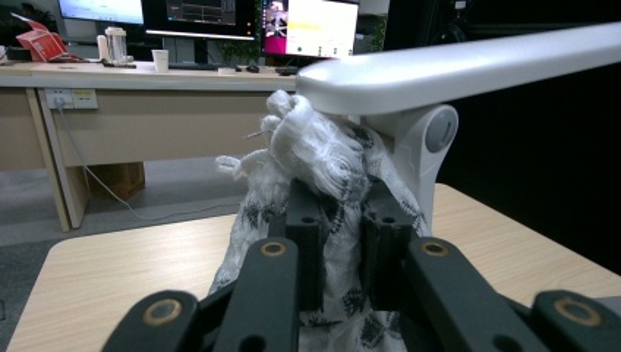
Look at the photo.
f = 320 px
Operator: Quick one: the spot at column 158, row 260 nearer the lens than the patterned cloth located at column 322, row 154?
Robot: No
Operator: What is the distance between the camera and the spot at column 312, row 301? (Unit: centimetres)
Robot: 8.1 cm
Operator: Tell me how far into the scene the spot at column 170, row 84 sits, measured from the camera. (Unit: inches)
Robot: 56.8 in
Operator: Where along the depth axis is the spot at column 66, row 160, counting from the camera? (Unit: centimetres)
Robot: 141.3 cm
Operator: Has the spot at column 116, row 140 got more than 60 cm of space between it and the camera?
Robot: Yes
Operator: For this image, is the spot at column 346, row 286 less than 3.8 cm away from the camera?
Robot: No
